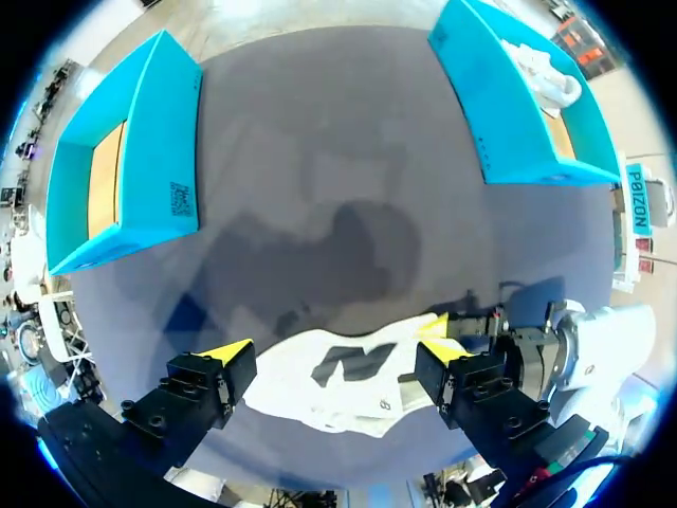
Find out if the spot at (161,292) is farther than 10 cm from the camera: yep
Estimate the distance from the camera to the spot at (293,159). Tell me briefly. Roughly 26 cm.
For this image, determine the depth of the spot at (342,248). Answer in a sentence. I'd say 27 cm.
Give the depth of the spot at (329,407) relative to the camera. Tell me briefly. Roughly 20 cm.
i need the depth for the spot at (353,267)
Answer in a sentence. I'd estimate 27 cm.
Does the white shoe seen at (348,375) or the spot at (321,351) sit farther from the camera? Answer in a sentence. The spot at (321,351) is farther.
